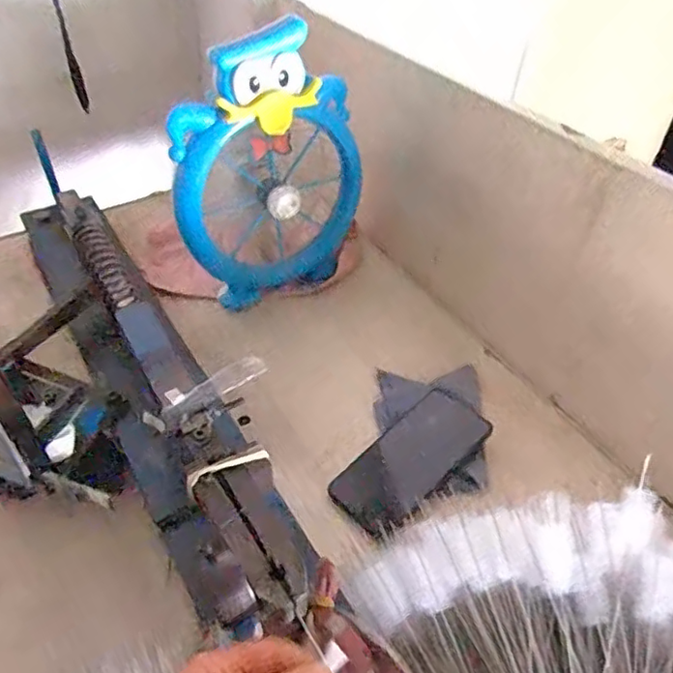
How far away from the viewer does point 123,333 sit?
681 mm

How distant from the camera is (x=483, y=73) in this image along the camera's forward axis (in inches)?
64.04

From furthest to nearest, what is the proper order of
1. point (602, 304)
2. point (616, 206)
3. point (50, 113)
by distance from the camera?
point (50, 113)
point (602, 304)
point (616, 206)

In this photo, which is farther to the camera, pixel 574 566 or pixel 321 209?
pixel 321 209

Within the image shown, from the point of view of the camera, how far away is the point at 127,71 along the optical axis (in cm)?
129.1

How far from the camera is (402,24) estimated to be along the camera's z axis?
1.373 m

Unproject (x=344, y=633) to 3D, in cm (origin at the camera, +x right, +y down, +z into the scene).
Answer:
(0.6, 20.4, 41.2)

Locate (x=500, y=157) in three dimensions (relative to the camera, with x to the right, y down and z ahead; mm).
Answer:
(169, -185, 619)

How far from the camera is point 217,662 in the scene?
32.3 centimetres

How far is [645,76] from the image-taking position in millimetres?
1885

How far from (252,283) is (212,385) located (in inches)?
13.25

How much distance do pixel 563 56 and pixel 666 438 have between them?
147.6cm

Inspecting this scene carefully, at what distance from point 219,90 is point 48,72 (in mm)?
744

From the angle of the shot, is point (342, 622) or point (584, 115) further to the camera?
point (584, 115)

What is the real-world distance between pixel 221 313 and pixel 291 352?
4.18 inches

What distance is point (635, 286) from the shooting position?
1.773 feet

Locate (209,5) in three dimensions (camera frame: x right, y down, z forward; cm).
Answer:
(-25.8, -67.3, 122.1)

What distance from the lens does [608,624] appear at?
371 millimetres

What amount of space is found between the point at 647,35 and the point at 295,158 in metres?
1.604

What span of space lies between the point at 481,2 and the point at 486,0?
17 millimetres

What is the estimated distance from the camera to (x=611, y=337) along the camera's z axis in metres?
0.591

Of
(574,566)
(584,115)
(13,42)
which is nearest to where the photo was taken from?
(574,566)

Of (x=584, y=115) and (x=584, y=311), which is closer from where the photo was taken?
(x=584, y=311)
